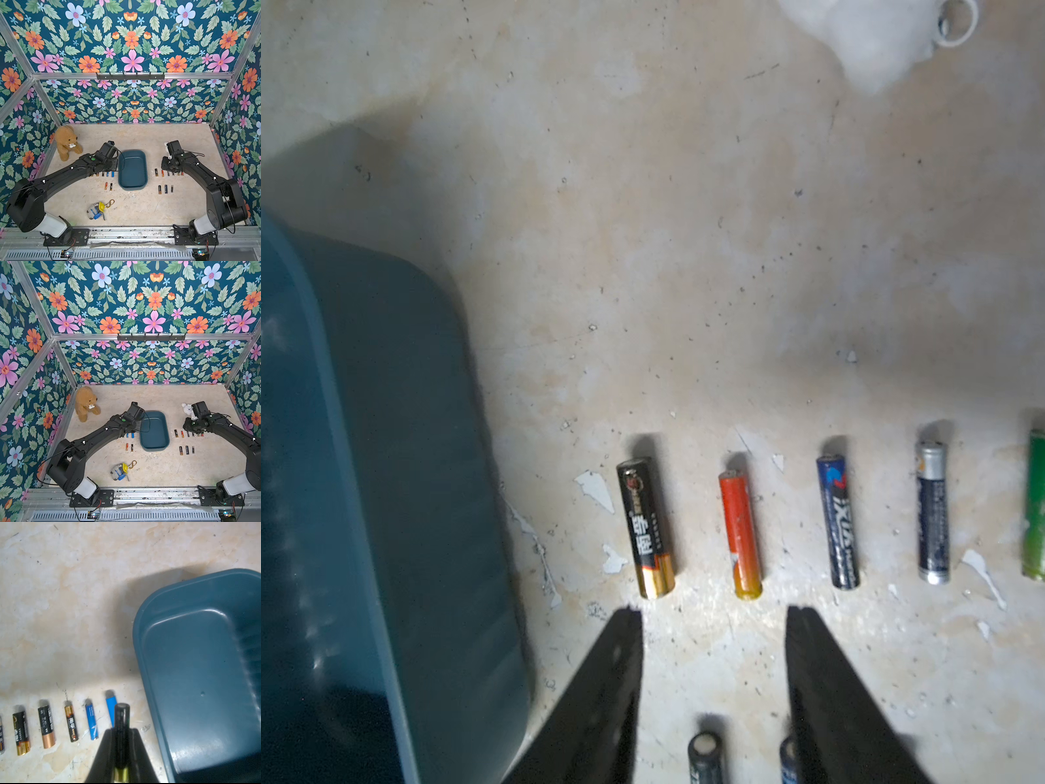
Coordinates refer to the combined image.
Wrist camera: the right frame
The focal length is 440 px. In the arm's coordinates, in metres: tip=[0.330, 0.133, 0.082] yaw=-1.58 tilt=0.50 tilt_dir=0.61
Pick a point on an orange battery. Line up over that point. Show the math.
Orange battery: at (740, 532)
Spot straight below the gripper: (766, 519)
Gap right in the image ≈ -0.008 m
Gap up in the image ≈ -0.002 m
Image right, in the arm's axes = (cos(yaw), sin(yaw)) = (cos(-1.58), sin(-1.58)) = (-0.009, -1.000)
Image up, in the arm's axes = (-sin(yaw), cos(yaw)) = (1.000, -0.009)
Move = gap right · image right + gap up · image up = -0.008 · (-0.009, -1.000) + (-0.002) · (1.000, -0.009) = (-0.002, 0.008) m
Target = tip + move = (0.330, 0.133) + (-0.002, 0.008) = (0.328, 0.141) m
Length of the move = √((-0.002)² + 0.008²) = 0.008 m
Lined up already (within 0.02 m)? 0.008 < 0.02, so yes
